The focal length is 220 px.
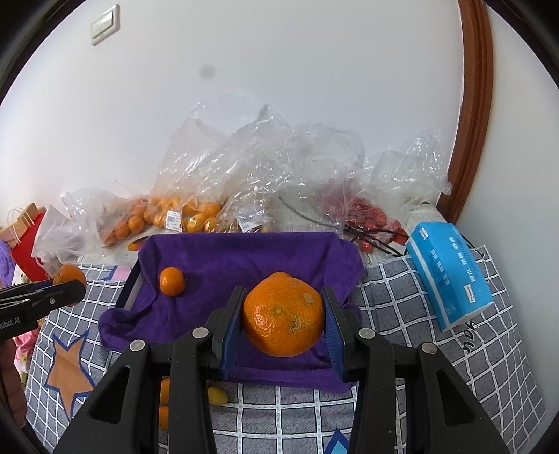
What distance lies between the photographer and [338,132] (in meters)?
0.210

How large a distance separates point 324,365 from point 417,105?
488mm

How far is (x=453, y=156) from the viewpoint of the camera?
14.80 inches

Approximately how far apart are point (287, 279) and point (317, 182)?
0.674 feet

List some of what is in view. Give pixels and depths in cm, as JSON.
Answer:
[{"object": "blue tissue pack", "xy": [449, 272], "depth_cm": 21.4}]

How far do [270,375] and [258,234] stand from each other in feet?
0.674

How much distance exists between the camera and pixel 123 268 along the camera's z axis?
1.086 feet

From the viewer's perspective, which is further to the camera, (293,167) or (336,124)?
(336,124)

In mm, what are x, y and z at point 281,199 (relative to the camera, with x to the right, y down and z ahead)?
(-3, -58, 324)

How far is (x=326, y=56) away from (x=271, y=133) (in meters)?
0.184

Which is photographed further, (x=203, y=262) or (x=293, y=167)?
(x=203, y=262)

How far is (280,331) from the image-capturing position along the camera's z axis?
0.089 metres

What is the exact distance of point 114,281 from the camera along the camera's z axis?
12.14 inches

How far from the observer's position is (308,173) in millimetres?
282

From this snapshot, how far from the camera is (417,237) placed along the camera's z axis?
27.9cm

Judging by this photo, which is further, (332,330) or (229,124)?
(229,124)

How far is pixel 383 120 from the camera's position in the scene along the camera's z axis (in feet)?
1.154

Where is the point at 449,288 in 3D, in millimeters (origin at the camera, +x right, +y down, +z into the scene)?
(209, 63, 207)
